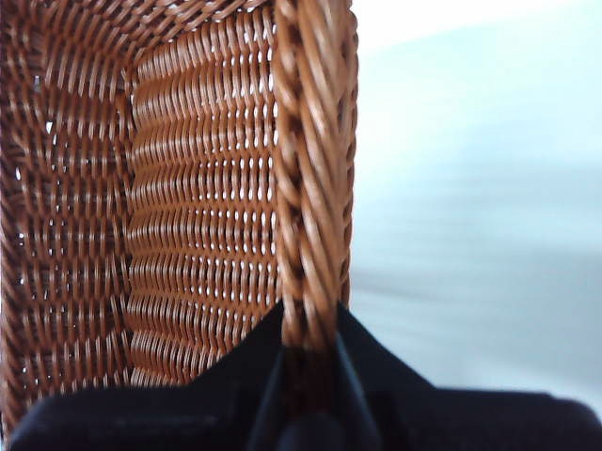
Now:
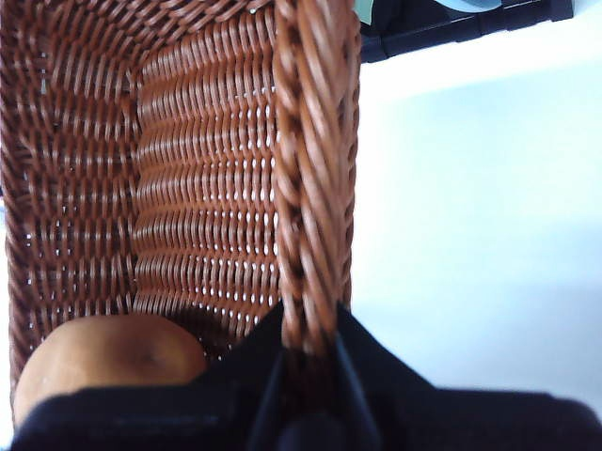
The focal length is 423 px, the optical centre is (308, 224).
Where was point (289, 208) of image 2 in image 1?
moved
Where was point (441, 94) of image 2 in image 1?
out of view
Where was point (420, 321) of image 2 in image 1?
[431, 227]
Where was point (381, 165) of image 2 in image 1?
[388, 54]
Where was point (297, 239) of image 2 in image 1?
moved
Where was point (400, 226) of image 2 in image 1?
[409, 123]
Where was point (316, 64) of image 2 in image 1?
moved
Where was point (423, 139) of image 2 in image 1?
[439, 18]
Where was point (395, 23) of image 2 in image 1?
out of view
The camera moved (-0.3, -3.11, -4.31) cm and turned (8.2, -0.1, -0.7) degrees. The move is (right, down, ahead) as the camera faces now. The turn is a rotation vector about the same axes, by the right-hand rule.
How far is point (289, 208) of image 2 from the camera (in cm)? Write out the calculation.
Match in image 1: it moved, so can't triangulate
Estimated depth ~ 10.1 cm
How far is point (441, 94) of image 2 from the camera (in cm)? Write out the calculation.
Match in image 1: out of view, so can't triangulate
Estimated depth ~ 39.9 cm
